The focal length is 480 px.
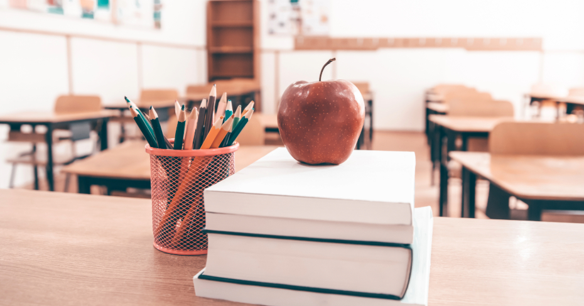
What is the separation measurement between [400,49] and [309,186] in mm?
7605

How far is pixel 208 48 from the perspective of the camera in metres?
8.02

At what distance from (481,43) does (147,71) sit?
501 cm

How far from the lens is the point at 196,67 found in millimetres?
7690

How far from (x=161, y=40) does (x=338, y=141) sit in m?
6.36

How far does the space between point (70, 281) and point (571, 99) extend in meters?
5.20

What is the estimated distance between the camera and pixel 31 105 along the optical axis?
4148mm

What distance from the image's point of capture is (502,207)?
1.44 m

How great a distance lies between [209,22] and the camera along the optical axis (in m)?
7.97

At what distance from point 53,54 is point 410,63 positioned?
5243mm

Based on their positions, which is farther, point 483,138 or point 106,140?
point 106,140

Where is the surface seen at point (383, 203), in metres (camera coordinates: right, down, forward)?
(0.07, 0.04, 0.38)

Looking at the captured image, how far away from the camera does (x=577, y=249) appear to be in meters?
0.55

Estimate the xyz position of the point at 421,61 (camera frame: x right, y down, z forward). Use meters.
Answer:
(2.06, -1.45, 7.59)

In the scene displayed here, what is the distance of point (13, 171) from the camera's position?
363 centimetres

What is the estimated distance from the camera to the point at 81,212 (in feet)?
2.37

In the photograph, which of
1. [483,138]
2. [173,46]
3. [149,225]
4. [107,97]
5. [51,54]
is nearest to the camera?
[149,225]

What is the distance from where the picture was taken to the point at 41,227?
65cm

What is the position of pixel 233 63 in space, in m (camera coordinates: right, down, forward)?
(-1.01, -1.54, 8.27)

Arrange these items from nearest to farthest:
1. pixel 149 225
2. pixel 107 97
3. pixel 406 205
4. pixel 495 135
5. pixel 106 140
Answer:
pixel 406 205, pixel 149 225, pixel 495 135, pixel 106 140, pixel 107 97

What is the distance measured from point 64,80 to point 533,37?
6.57 m

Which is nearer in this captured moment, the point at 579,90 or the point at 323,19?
the point at 579,90

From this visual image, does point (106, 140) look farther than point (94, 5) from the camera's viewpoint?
No
